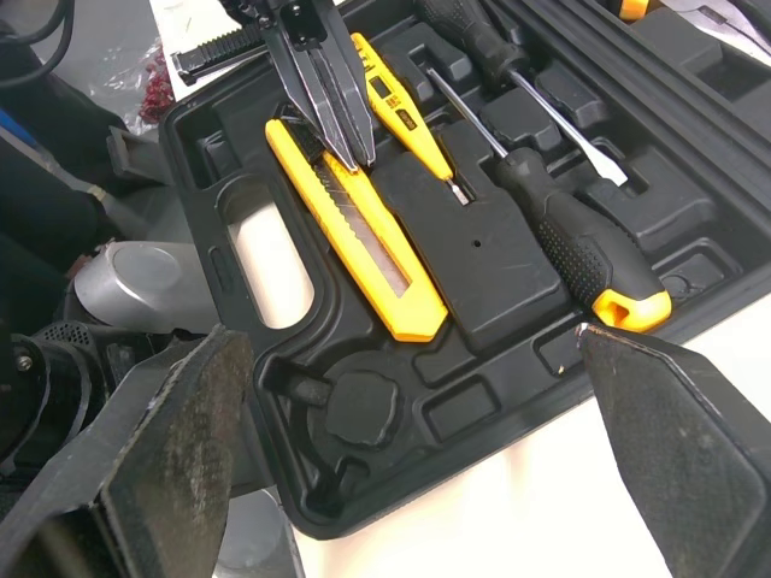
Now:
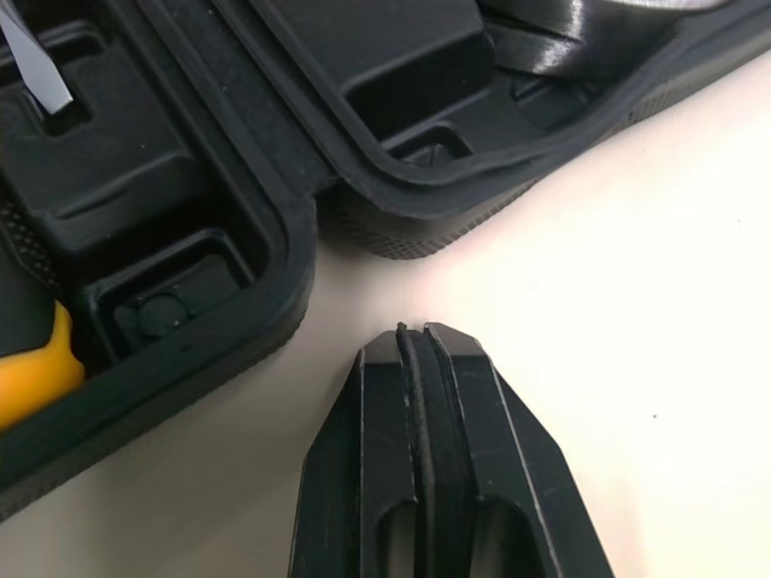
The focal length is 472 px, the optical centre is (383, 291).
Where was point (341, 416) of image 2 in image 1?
on the gripper
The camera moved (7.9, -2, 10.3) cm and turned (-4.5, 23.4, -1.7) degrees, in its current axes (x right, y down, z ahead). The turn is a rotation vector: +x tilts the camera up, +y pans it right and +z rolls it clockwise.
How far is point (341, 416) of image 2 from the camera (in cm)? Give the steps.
Match in image 1: it moves with the camera, so can't triangulate
Depth ≈ 7.0 cm
